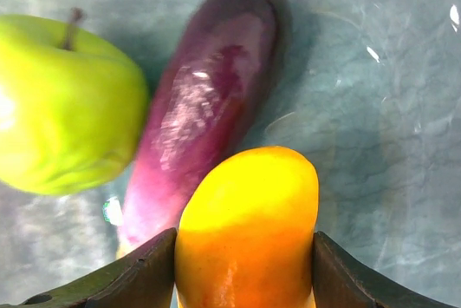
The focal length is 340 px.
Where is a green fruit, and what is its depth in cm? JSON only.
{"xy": [61, 98], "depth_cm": 12.8}
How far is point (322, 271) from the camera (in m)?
0.106
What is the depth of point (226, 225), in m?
0.123
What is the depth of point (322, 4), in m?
0.153
